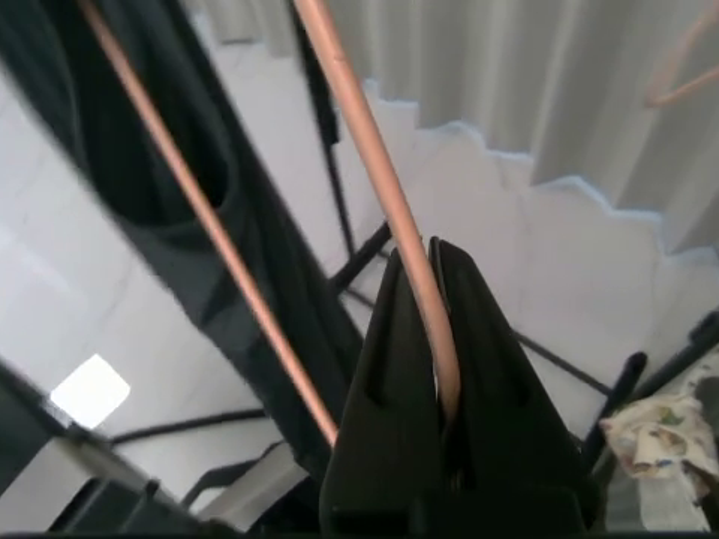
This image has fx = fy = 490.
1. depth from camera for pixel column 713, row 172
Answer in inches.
41.1 in
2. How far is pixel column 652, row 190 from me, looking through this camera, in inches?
48.0 in
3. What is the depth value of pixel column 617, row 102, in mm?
1125 mm
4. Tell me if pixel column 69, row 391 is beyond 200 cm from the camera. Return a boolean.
false
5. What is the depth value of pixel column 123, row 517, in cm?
36.7 cm
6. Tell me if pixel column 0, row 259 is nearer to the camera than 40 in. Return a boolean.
false
